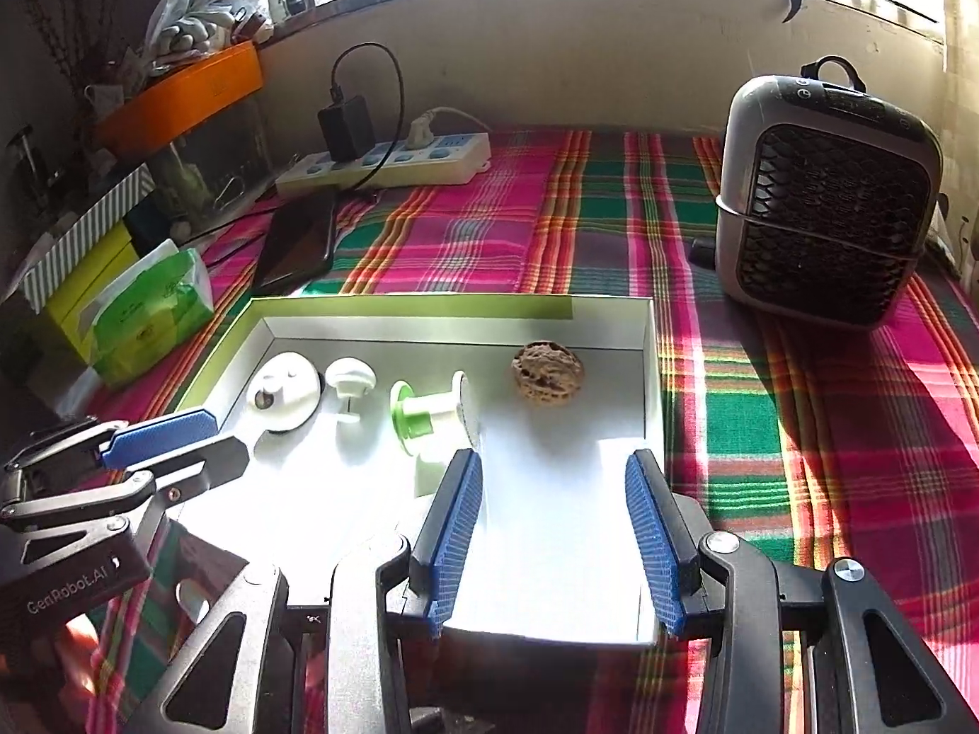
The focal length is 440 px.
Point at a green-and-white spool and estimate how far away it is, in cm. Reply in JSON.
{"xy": [428, 417], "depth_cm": 17.3}
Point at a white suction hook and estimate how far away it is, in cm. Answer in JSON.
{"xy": [283, 396], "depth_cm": 19.6}
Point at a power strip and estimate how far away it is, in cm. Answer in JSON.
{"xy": [396, 162], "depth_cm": 37.7}
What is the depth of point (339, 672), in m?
0.044
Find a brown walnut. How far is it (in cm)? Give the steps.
Location: (548, 369)
Edge pixels: (514, 356), (580, 389)
Size in the image = sqrt((580 - 514)^2 + (389 - 356)^2) = 74 px
True size ≈ 3.2 cm
Depth = focal length * true size / size in the image = 440 * 3.2 / 74 = 19.0 cm
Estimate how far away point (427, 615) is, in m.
0.063
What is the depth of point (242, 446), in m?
0.133
